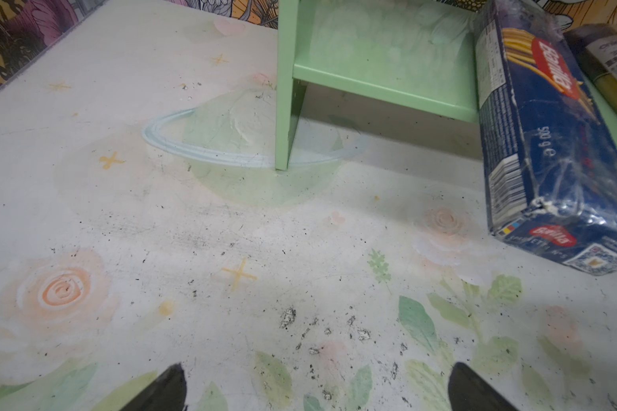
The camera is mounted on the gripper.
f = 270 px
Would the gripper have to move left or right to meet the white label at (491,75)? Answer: right
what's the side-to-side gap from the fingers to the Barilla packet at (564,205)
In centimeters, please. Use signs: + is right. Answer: 12.2
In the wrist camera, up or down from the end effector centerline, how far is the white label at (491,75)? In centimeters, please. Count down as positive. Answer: -9.6
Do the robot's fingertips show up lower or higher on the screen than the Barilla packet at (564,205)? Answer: lower
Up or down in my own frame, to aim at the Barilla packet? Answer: up
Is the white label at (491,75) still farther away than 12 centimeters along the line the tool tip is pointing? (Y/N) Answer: Y
